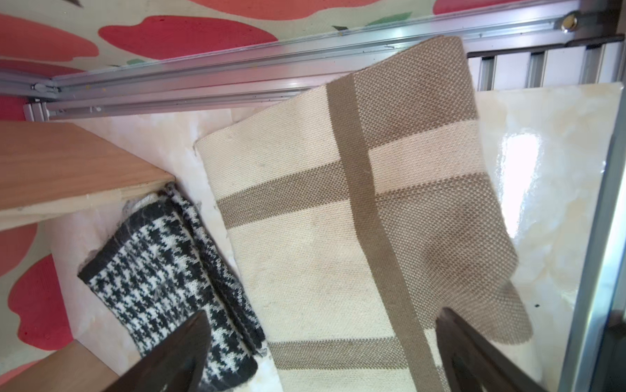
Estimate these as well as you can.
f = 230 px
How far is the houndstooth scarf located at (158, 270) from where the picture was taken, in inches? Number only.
10

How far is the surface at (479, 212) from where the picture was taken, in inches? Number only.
6

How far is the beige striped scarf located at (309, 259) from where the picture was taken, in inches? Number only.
8

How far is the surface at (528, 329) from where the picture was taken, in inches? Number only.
6

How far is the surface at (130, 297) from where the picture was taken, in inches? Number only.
11

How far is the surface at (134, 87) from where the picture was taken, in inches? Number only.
12

